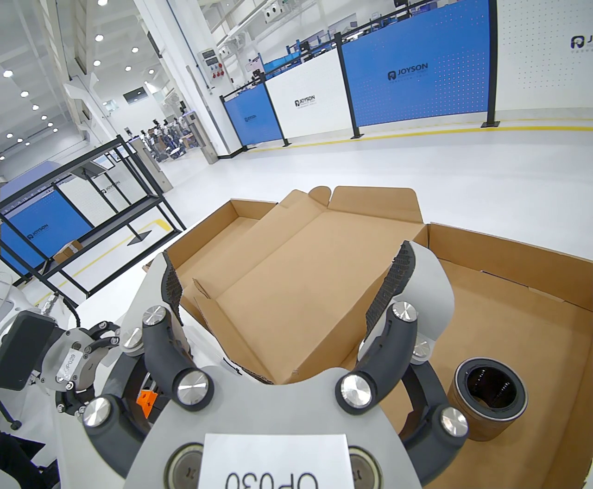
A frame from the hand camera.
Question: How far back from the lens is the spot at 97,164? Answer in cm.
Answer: 257.0

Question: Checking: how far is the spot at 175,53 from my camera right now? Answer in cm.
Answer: 374.6

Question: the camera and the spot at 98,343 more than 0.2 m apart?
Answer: Yep.

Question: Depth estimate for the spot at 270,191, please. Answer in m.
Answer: 2.514

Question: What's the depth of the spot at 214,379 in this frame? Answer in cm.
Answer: 6.2

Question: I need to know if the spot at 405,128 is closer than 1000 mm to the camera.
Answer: Nope.

